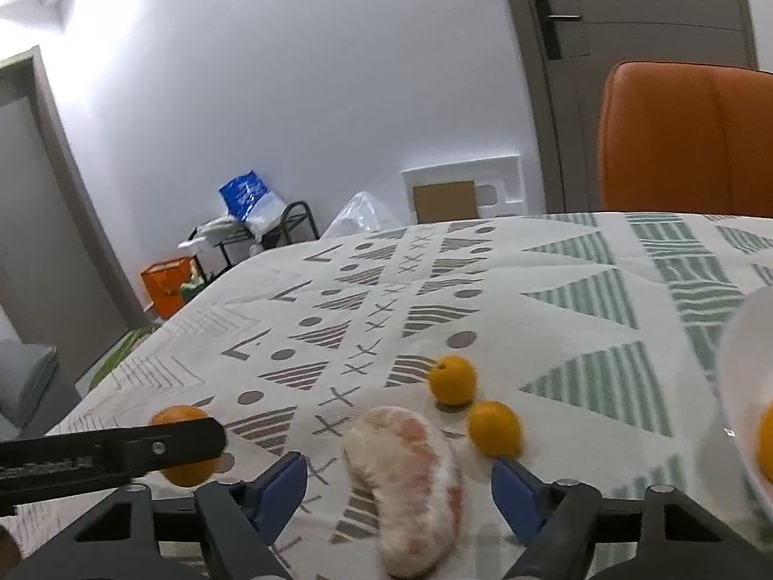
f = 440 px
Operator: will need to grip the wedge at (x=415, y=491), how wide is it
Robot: roughly 4 cm
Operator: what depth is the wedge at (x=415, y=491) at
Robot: I'd say 17 cm.
